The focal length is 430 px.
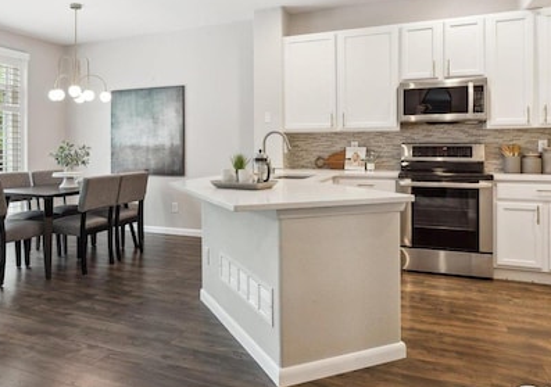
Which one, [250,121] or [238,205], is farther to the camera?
[250,121]

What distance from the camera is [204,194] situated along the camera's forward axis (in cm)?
241

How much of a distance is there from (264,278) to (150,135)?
411 cm

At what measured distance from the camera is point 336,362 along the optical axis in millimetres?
2309

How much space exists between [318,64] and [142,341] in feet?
11.0

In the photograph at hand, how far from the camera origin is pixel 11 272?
12.9ft

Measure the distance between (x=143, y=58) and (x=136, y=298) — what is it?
379 cm

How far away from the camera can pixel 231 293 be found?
111 inches

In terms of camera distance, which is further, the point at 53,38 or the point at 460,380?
the point at 53,38

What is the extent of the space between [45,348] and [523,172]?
4285 millimetres

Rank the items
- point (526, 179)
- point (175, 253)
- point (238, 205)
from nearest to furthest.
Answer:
point (238, 205)
point (526, 179)
point (175, 253)

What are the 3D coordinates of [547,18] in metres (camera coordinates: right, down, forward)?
(2.38, -1.55, 3.96)

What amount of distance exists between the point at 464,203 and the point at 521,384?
79.5 inches

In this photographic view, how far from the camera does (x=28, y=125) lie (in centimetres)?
562

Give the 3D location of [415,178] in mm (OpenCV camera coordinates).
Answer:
(1278, -154, 4149)

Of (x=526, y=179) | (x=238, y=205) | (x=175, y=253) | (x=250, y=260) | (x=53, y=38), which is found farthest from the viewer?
(x=53, y=38)

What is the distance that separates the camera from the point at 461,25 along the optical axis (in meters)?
4.18

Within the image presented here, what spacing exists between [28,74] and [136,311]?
4332 mm

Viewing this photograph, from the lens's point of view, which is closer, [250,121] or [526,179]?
[526,179]

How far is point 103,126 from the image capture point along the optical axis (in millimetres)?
6143

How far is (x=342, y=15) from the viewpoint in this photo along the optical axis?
4856 mm

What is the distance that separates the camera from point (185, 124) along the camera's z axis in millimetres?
5677

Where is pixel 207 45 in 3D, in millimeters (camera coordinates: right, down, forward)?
(-905, -1961, 5483)
